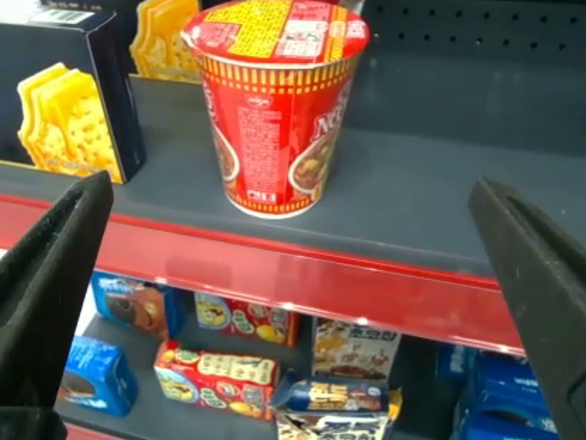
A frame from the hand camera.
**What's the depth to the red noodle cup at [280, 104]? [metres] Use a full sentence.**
Seen from the camera, the red noodle cup at [280, 104] lies at a depth of 0.222 m.

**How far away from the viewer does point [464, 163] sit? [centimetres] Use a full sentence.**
Point [464, 163] lies at roughly 32.4 cm from the camera.

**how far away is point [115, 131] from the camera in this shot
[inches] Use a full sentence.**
Measured from the camera, point [115, 131] is 10.8 in away.

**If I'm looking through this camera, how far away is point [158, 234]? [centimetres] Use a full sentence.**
In camera coordinates, point [158, 234] has a depth of 28.0 cm.

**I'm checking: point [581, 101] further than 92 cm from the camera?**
No

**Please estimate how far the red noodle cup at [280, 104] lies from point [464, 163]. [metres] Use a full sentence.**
From the red noodle cup at [280, 104] to point [464, 163] it is 0.160 m.

